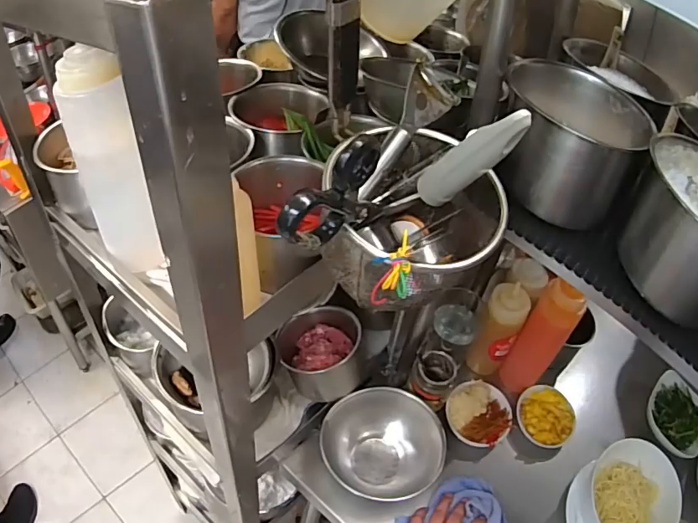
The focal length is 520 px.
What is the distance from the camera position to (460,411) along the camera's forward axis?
30.73 inches

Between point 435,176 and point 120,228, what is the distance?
31.1 centimetres

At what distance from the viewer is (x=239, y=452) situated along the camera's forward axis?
0.553 m

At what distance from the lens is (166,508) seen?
1.408 m

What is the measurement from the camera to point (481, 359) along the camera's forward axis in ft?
2.777

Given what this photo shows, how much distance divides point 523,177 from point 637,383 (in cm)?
59.7

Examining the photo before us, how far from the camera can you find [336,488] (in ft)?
2.397

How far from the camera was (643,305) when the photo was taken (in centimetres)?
42.1

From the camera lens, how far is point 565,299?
68.8cm

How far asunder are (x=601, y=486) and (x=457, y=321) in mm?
363

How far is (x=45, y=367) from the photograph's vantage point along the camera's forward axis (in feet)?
5.402

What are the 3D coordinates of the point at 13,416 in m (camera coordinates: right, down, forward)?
(-1.159, 0.544, 1.483)

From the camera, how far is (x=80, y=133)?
0.393 meters

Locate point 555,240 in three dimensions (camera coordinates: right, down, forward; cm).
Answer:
(19.9, -2.3, 46.8)

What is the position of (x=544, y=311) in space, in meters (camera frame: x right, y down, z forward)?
(0.293, 0.065, 0.726)
